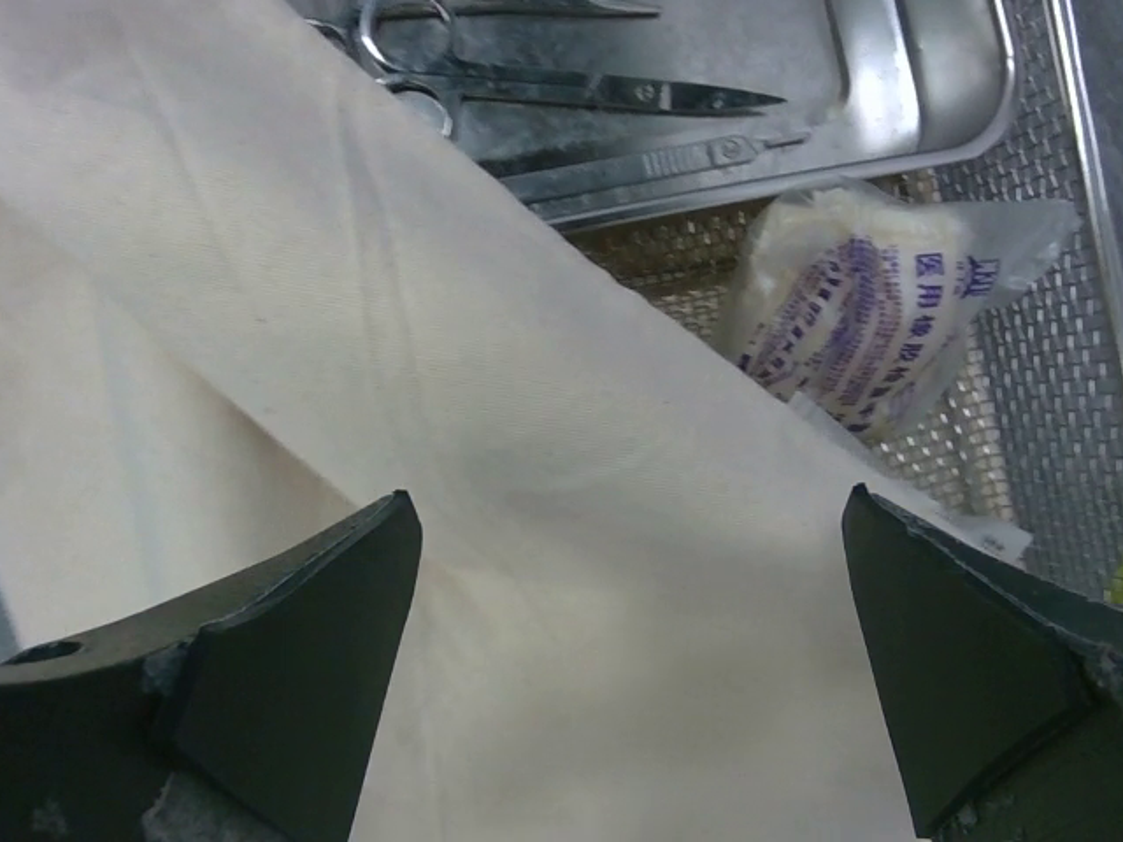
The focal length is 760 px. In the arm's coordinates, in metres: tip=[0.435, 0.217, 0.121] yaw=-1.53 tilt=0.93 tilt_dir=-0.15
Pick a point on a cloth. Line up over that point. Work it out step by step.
Cloth: pixel (457, 358)
Where the gripper would land: (550, 479)
Gap right in the image ≈ -0.032 m
Gap up in the image ≈ 0.033 m
Image right, in the arm's axes = (cos(yaw), sin(yaw)) = (cos(-1.53), sin(-1.53)) = (0.041, -0.999)
Image up, in the arm's axes = (-sin(yaw), cos(yaw)) = (0.999, 0.041)
Move = gap right × image right + gap up × image up = -0.032 × (0.041, -0.999) + 0.033 × (0.999, 0.041) = (0.032, 0.033) m
Goal = tip + move = (0.435, 0.217) + (0.032, 0.033) = (0.467, 0.250) m
Length of the move = √(0.032² + 0.033²) = 0.046 m
Lined up to begin with (within 0.02 m)? 0.046 ≥ 0.02, so no
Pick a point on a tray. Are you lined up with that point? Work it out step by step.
Tray: pixel (890, 69)
Where the gripper would land: (550, 479)
Gap right in the image ≈ 0.126 m
Gap up in the image ≈ 0.152 m
Image right, in the arm's axes = (cos(yaw), sin(yaw)) = (cos(-1.53), sin(-1.53)) = (0.041, -0.999)
Image up, in the arm's axes = (-sin(yaw), cos(yaw)) = (0.999, 0.041)
Move = gap right × image right + gap up × image up = 0.126 × (0.041, -0.999) + 0.152 × (0.999, 0.041) = (0.157, -0.120) m
Goal = tip + move = (0.435, 0.217) + (0.157, -0.120) = (0.592, 0.097) m
Length of the move = √(0.157² + (-0.120)²) = 0.198 m
Lined up (within 0.02 m)? 0.198 ≥ 0.02, so no
